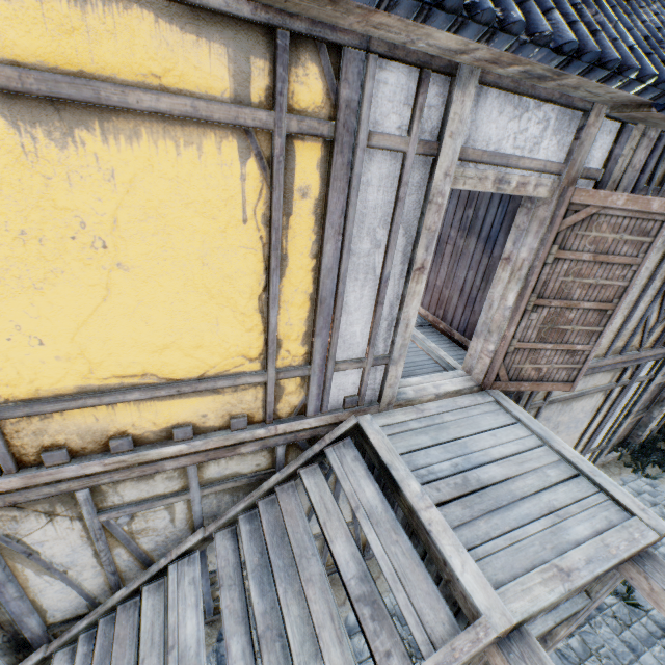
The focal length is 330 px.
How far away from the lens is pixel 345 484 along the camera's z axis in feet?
9.25

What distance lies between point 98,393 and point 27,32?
1.91 metres

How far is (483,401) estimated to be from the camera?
3.70 m

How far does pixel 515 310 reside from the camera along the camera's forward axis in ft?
11.3

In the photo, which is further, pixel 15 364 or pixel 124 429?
pixel 124 429

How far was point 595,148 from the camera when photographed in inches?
115

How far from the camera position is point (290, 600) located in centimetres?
246

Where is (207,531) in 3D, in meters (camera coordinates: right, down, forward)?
(-1.18, 1.88, 3.14)

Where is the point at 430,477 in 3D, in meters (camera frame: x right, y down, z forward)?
(0.81, 1.19, 2.74)

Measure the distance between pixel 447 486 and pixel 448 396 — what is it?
4.22ft

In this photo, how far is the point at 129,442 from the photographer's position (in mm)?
2496

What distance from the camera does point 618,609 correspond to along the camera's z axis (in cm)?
480

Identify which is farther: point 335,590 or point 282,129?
point 335,590

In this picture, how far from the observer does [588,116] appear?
2.66 metres

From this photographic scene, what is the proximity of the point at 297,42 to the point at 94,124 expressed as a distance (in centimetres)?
112

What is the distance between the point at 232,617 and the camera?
2559 millimetres

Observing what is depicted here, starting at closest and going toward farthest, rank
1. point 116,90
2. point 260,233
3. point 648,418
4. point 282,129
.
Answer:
point 116,90 → point 282,129 → point 260,233 → point 648,418

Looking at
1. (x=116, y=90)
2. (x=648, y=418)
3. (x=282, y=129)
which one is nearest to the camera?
(x=116, y=90)

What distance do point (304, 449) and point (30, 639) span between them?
3032 millimetres

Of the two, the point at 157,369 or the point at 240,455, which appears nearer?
the point at 157,369

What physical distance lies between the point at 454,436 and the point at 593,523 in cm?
114

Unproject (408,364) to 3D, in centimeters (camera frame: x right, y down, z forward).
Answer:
(102, 42, 445)

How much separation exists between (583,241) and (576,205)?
1.26ft
